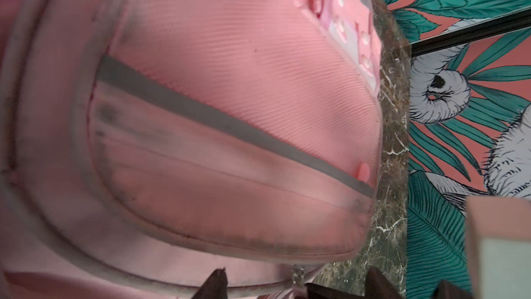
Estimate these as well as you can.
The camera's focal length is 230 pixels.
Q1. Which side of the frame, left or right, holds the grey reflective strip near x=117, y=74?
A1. left

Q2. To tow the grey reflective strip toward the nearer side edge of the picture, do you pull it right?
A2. no

